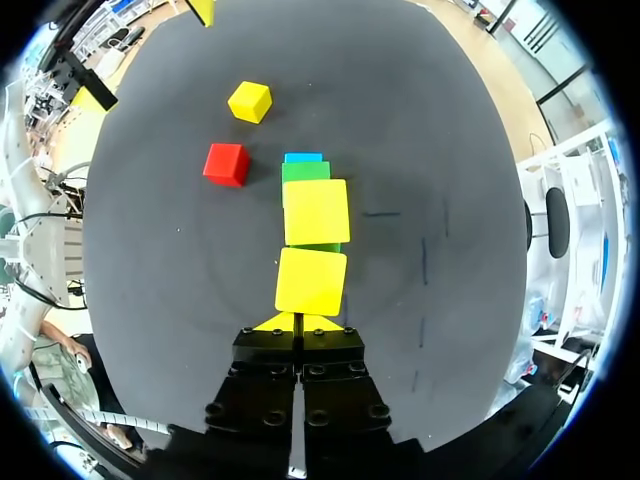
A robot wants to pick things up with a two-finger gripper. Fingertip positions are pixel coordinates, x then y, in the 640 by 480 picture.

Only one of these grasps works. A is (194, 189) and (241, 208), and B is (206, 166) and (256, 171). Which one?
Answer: B

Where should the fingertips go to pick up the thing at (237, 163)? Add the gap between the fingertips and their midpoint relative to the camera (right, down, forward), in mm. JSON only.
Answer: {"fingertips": [[229, 205], [252, 137]], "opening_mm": 69, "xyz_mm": [-60, -58, 181]}

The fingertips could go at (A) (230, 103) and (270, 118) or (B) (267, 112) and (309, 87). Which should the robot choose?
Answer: A

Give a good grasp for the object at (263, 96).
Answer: [[243, 128], [271, 89]]

